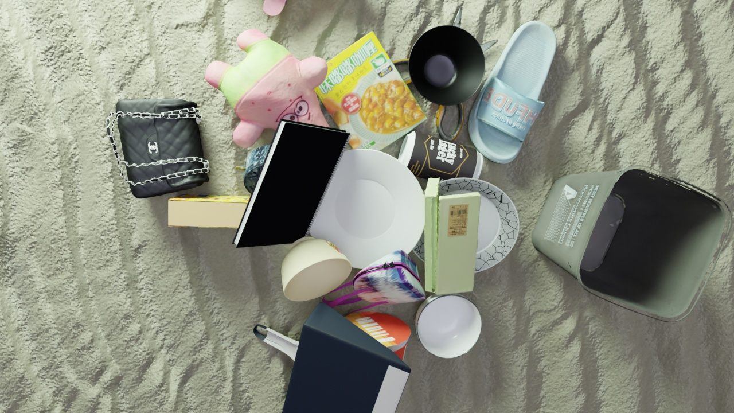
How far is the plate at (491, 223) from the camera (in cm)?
89.9
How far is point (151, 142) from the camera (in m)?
0.76
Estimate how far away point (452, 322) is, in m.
0.89
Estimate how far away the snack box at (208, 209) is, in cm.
84.4
